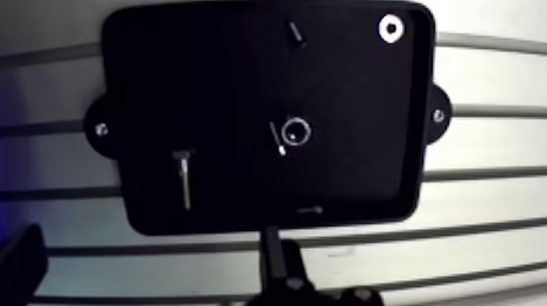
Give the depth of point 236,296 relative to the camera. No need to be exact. around 34 cm
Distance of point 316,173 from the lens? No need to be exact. around 30 cm
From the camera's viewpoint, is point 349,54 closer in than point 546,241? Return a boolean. true
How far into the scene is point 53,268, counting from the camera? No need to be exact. around 32 cm
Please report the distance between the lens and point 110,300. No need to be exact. around 33 cm
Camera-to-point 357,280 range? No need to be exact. around 35 cm
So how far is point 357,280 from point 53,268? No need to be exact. around 25 cm
